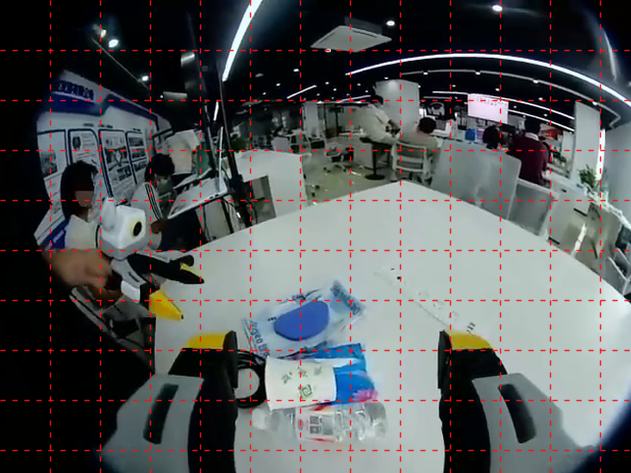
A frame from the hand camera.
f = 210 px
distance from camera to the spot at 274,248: 63 cm
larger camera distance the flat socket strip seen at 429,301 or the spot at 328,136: the spot at 328,136
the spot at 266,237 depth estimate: 70 cm
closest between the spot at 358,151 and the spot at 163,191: the spot at 163,191
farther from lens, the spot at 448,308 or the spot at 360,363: the spot at 448,308
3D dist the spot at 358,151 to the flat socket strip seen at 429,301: 456 cm
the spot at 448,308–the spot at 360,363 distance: 24 cm
